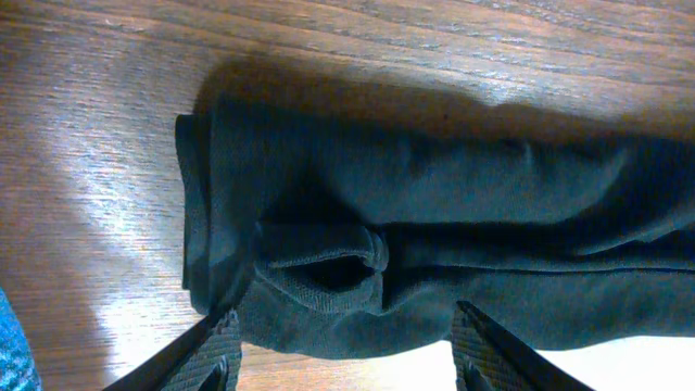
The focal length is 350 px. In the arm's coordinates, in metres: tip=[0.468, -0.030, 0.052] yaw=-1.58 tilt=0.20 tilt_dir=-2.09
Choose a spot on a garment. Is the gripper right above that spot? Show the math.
Garment: pixel (23, 368)
Where the gripper would land: (337, 286)
Offset right in the image ≈ -0.126 m
Offset up in the image ≈ -0.058 m
Image right, in the arm's axes = (cos(yaw), sin(yaw)) = (cos(-1.58), sin(-1.58)) = (-0.009, -1.000)
Image up, in the arm's axes = (-sin(yaw), cos(yaw)) = (1.000, -0.009)
Move = offset right × image right + offset up × image up = -0.126 × (-0.009, -1.000) + (-0.058) × (1.000, -0.009) = (-0.057, 0.127) m
Goal = tip + move = (0.468, -0.030) + (-0.057, 0.127) = (0.411, 0.097) m
Length of the move = √((-0.057)² + 0.127²) = 0.139 m
Lined up (within 0.02 m)? 0.139 ≥ 0.02, so no
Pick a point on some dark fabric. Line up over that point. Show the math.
Dark fabric: pixel (534, 229)
Where the gripper would land: (337, 286)
Offset right in the image ≈ 0.086 m
Offset up in the image ≈ -0.008 m, ignoring height (the point only appears above the landing spot because of the viewpoint)
Image right, in the arm's axes = (cos(yaw), sin(yaw)) = (cos(-1.58), sin(-1.58)) = (-0.009, -1.000)
Image up, in the arm's axes = (-sin(yaw), cos(yaw)) = (1.000, -0.009)
Move = offset right × image right + offset up × image up = 0.086 × (-0.009, -1.000) + (-0.008) × (1.000, -0.009) = (-0.009, -0.086) m
Goal = tip + move = (0.468, -0.030) + (-0.009, -0.086) = (0.459, -0.116) m
Length of the move = √((-0.009)² + (-0.086)²) = 0.086 m
Lined up before the move (within 0.02 m)? 0.086 ≥ 0.02, so no
